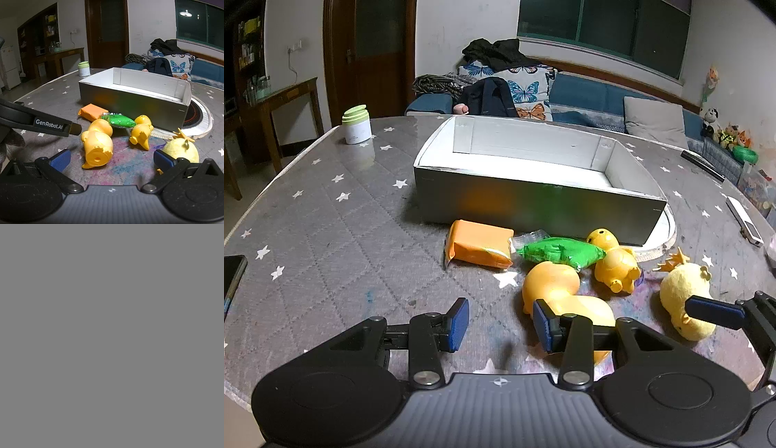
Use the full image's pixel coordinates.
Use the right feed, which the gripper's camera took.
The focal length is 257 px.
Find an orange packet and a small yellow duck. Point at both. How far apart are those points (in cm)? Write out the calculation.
Orange packet: at (479, 243), depth ≈ 23.6 cm
Small yellow duck: at (613, 262), depth ≈ 21.8 cm
Gap across the image ≈ 12.4 cm
Depth gap = 23.6 - 21.8 = 1.8 cm
Distance = sqrt(gap across the image^2 + depth gap^2) = sqrt(12.4^2 + 1.8^2) = 12.5 cm
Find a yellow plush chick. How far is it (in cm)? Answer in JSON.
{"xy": [682, 293], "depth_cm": 18.8}
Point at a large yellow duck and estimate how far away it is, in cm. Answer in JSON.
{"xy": [555, 289], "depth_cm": 18.6}
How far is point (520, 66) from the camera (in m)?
1.391
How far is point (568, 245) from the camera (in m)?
0.219
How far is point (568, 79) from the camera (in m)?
1.599
